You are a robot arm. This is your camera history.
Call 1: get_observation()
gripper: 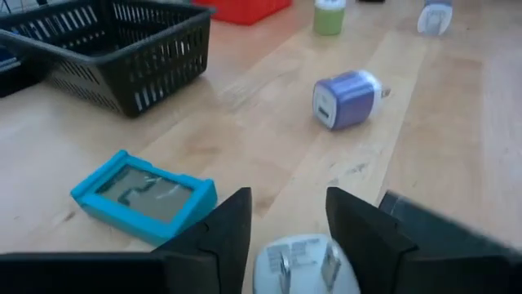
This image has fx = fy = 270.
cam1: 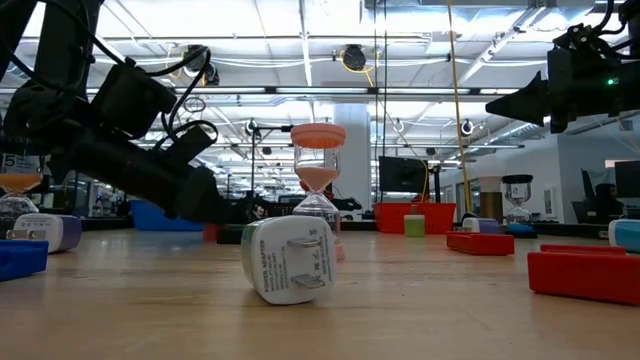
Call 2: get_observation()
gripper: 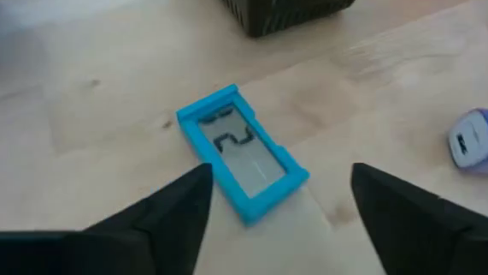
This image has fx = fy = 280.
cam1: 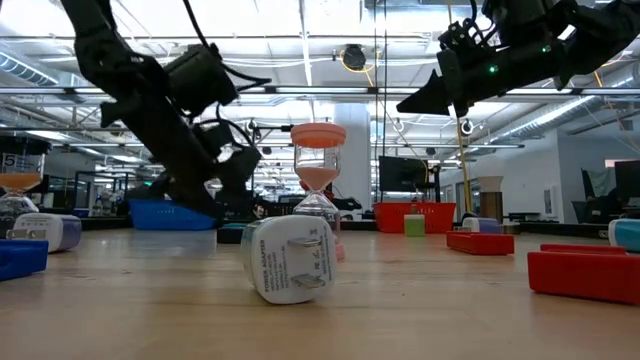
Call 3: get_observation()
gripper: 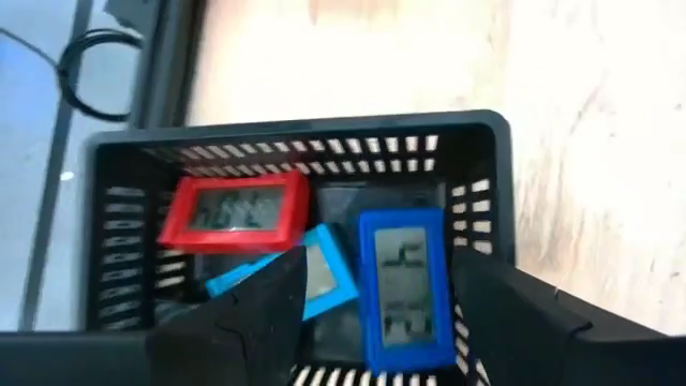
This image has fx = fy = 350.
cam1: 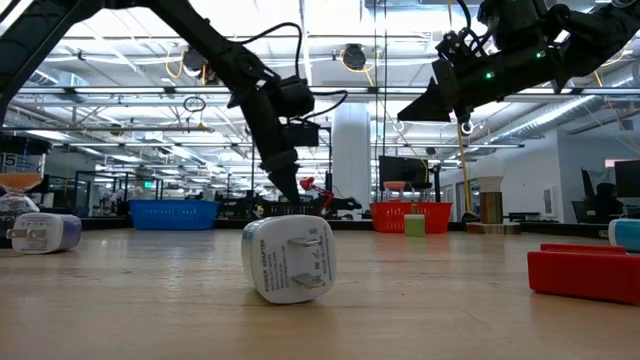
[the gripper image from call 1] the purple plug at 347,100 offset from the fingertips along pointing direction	0.068 m
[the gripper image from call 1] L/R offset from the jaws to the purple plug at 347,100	0.042 m right
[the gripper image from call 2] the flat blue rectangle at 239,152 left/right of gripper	Left
